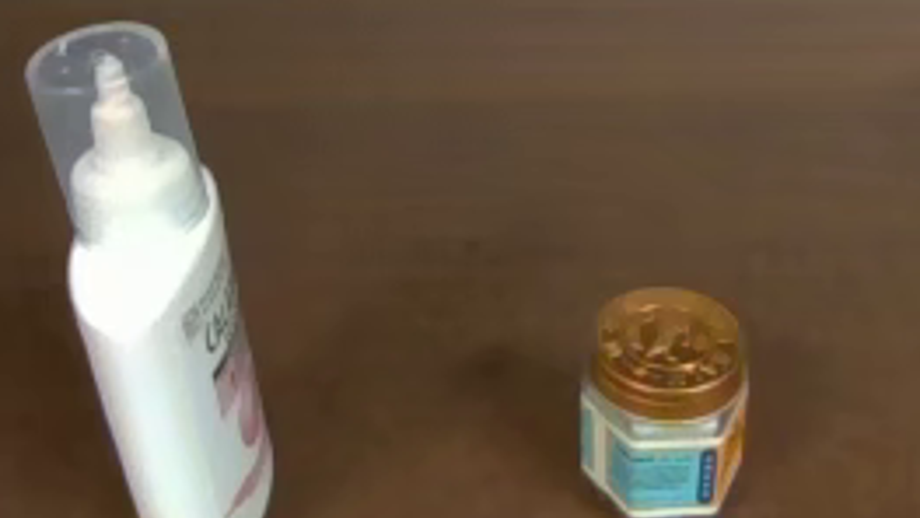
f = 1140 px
Reading the objects left to right like words in a sentence, does the jar come before or after the bottle at (152, 274)? Return JSON.
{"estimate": "after"}
An arm moving in from the image's left side grabs the first object it reaches horizontally. Which is it, the jar or the bottle at (152, 274)? Return JSON.
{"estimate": "the bottle"}
If this photo were rotated 180 degrees, which would then sit nearer the top edge, the bottle at (152, 274) or the jar? Return JSON.
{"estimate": "the jar"}
